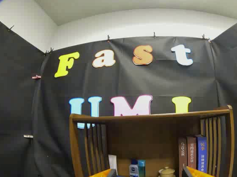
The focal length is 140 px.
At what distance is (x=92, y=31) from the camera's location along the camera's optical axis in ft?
5.621

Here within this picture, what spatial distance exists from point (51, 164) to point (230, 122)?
151.9cm

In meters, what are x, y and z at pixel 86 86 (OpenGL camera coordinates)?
(-0.301, 0.030, -1.259)

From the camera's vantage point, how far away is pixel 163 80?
3.718 feet

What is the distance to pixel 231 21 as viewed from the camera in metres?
1.403

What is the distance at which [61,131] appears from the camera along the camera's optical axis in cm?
112.8

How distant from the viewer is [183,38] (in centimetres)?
132.9

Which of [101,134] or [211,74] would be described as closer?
[101,134]

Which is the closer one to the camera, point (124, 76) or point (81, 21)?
point (124, 76)

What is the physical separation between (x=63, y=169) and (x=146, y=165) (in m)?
0.934

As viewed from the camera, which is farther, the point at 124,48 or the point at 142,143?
the point at 124,48

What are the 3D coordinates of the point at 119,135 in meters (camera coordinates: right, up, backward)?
(-0.005, -0.301, -0.734)

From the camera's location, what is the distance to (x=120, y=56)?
132.9 centimetres

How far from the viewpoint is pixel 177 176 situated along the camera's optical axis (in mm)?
509

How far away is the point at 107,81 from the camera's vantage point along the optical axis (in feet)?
4.056

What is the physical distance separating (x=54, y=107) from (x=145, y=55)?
102.6 centimetres

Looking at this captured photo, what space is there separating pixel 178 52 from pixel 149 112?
759mm

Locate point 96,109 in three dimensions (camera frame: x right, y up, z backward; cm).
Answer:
(-18.9, -20.0, -114.6)

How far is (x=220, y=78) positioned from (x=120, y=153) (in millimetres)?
1129

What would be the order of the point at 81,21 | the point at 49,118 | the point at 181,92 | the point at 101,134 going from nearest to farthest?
the point at 101,134
the point at 181,92
the point at 49,118
the point at 81,21

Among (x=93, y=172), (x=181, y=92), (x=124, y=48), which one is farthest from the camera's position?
(x=124, y=48)

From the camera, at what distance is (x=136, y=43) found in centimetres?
138.4

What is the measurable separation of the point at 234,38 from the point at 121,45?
115.7 centimetres
